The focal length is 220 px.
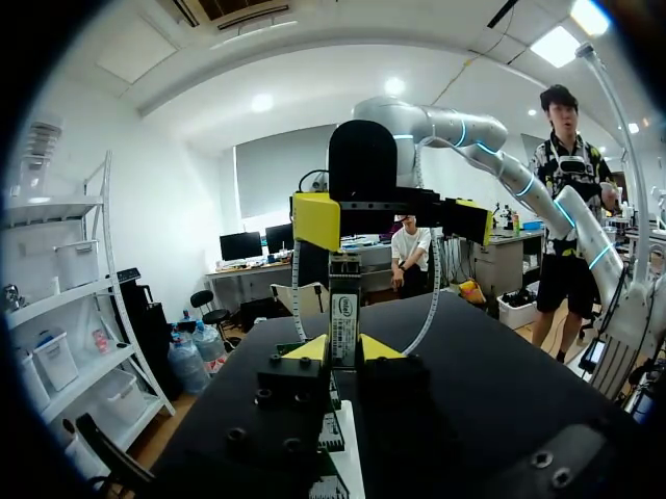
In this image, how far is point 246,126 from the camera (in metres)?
2.334

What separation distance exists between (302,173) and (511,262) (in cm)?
281.4

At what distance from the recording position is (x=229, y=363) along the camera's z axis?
436 millimetres

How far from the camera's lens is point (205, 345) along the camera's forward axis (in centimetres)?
133.9

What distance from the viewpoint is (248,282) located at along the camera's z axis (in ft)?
10.156

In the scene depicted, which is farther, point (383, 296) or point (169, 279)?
point (383, 296)

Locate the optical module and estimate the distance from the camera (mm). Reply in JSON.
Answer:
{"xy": [343, 317], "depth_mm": 110}

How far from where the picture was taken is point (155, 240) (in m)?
1.551

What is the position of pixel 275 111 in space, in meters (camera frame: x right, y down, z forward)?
(-0.830, -1.744, 2.178)

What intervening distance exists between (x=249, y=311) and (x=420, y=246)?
2.107 meters

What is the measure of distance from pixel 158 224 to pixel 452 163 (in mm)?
3842

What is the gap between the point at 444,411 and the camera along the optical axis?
0.233 meters

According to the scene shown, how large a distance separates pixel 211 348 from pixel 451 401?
1724 mm

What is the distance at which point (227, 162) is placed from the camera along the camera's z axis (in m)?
2.893

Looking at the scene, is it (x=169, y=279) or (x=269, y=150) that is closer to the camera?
(x=169, y=279)

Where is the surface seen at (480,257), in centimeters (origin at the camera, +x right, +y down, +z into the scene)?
(131.4, 3.1, 180.5)

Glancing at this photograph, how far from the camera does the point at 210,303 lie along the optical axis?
2.373m

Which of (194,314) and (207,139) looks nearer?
(194,314)
